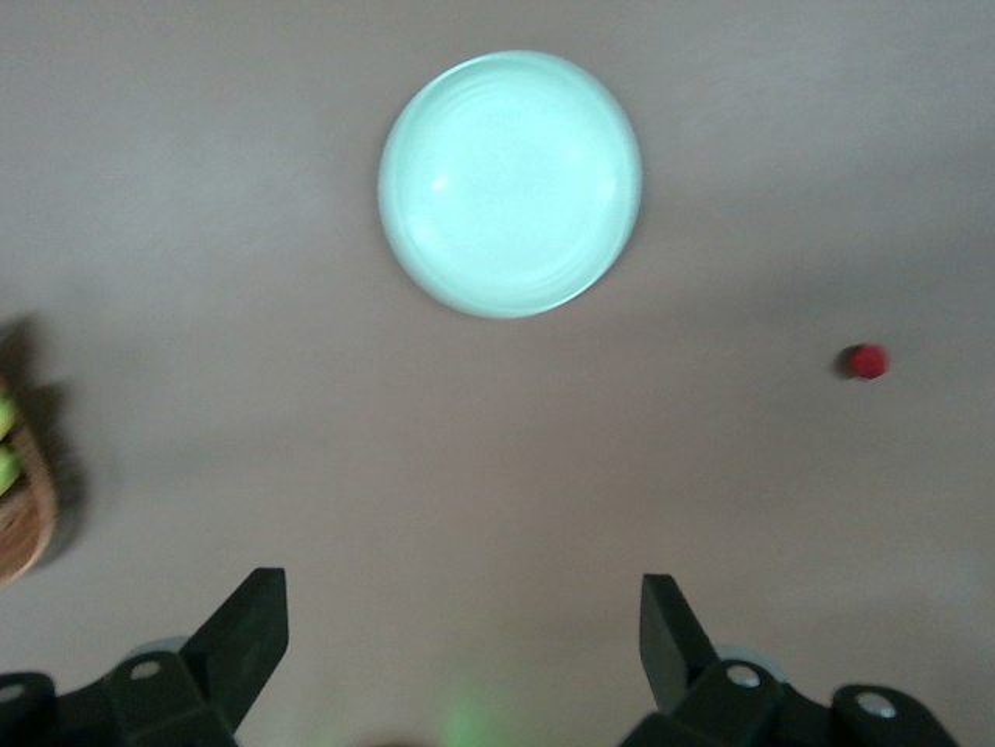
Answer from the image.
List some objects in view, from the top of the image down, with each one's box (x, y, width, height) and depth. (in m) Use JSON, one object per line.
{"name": "light turquoise plate", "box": [379, 51, 262, 266], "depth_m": 0.493}
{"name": "small red ball", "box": [847, 344, 42, 36], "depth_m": 0.536}
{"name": "green fruit", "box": [0, 395, 17, 44], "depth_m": 0.497}
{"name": "brown wicker basket", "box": [0, 417, 58, 170], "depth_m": 0.557}
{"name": "green fruit", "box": [0, 447, 20, 48], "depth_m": 0.517}

